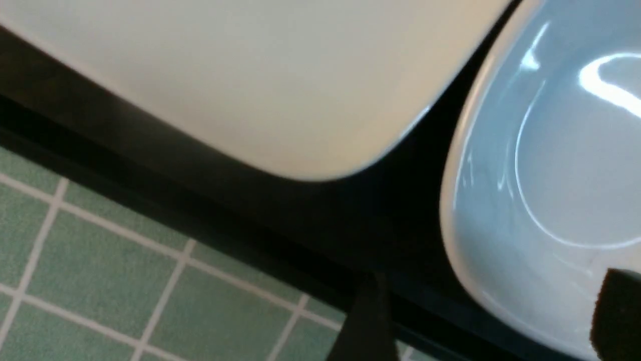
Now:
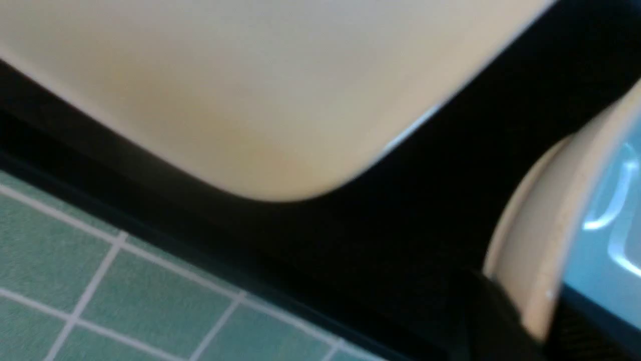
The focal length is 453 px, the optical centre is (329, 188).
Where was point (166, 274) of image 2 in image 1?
[228, 289]
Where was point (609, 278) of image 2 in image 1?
out of view
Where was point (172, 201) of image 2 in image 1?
[231, 210]
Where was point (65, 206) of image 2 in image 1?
[136, 226]
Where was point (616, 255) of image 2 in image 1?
out of view
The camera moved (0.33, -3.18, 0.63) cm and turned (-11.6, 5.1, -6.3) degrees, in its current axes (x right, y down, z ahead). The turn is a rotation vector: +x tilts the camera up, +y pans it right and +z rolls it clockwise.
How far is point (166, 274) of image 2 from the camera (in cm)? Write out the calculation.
Match in image 1: (228, 289)
Lens distortion: small
Without the rotation = (228, 289) rotated by (11.6, -5.1, 6.3) degrees = (182, 183)
Disparity in y = 183 - 274 = -91 px
Pixels from centre = 183 - 188 = -5 px
Depth = (focal length * move down - pixels from centre * move ahead) / disparity = (453 * (-3.18) - (-5) * 0.63) / (-91) = (-1440.54 - (-3.15)) / (-91) = -1437.39 / (-91) = 15.8 cm
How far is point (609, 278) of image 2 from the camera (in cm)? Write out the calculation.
Match in image 1: out of view, so can't triangulate
Depth: about 16.4 cm
